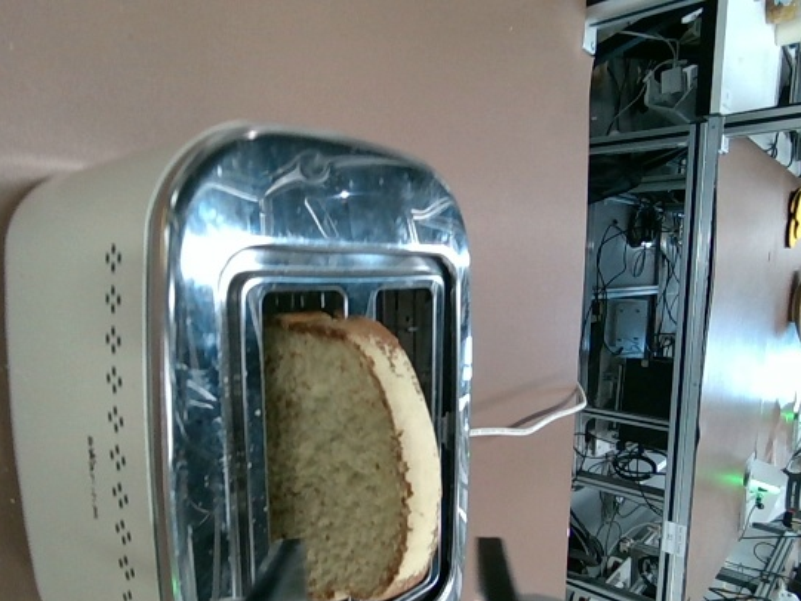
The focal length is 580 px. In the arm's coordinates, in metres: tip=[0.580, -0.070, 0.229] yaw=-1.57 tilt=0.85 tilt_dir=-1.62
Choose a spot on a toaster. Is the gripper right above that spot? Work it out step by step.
Toaster: pixel (92, 400)
Spot straight below the gripper: (271, 511)
Gap right in the image ≈ -0.038 m
Gap up in the image ≈ 0.040 m
Image right, in the arm's axes = (cos(yaw), sin(yaw)) = (cos(-1.57), sin(-1.57)) = (0.001, -1.000)
Image up, in the arm's axes = (-sin(yaw), cos(yaw)) = (1.000, 0.001)
Move = gap right × image right + gap up × image up = -0.038 × (0.001, -1.000) + 0.040 × (1.000, 0.001) = (0.040, 0.038) m
Target = tip + move = (0.580, -0.070) + (0.040, 0.038) = (0.620, -0.032) m
Distance to move = √(0.040² + 0.038²) = 0.055 m
Lined up (within 0.02 m)? 0.055 ≥ 0.02, so no
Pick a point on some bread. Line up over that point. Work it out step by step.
Bread: pixel (344, 459)
Spot straight below the gripper: (271, 511)
Gap right in the image ≈ 0.012 m
Gap up in the image ≈ 0.022 m
Image right, in the arm's axes = (cos(yaw), sin(yaw)) = (cos(-1.57), sin(-1.57)) = (0.001, -1.000)
Image up, in the arm's axes = (-sin(yaw), cos(yaw)) = (1.000, 0.001)
Move = gap right × image right + gap up × image up = 0.012 × (0.001, -1.000) + 0.022 × (1.000, 0.001) = (0.022, -0.012) m
Target = tip + move = (0.580, -0.070) + (0.022, -0.012) = (0.602, -0.082) m
Distance to move = √(0.022² + (-0.012)²) = 0.025 m
Lined up before moving (within 0.02 m)? 0.025 ≥ 0.02, so no
